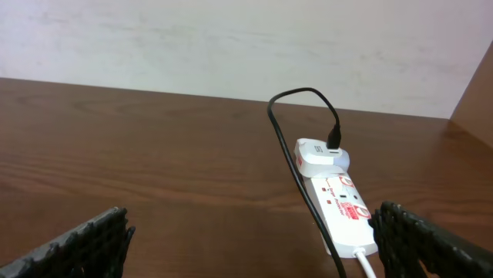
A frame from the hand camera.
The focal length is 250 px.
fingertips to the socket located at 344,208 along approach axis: 17.3 cm.
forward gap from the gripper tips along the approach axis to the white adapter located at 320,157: 23.1 cm.
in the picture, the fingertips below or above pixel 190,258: Above.
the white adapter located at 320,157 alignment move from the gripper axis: Right 10.3 cm, down 9.6 cm.
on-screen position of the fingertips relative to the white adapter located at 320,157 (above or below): Below.
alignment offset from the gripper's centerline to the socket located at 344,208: Right 12.3 cm, down 13.5 cm.
